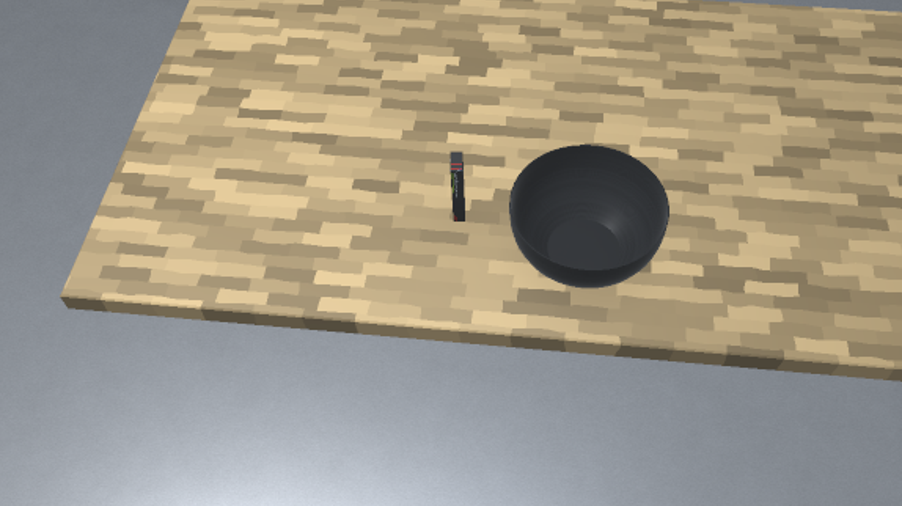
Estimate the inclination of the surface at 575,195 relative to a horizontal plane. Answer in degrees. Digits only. 46
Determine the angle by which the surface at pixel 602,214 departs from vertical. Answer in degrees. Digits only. 55
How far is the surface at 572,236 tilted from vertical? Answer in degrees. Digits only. 90
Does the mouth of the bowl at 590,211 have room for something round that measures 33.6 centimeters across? No
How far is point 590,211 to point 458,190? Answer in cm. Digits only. 16.6
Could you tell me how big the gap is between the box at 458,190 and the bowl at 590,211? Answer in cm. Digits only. 5.8
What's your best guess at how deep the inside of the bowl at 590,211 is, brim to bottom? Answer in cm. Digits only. 8.3
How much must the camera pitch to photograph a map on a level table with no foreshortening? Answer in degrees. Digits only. 35
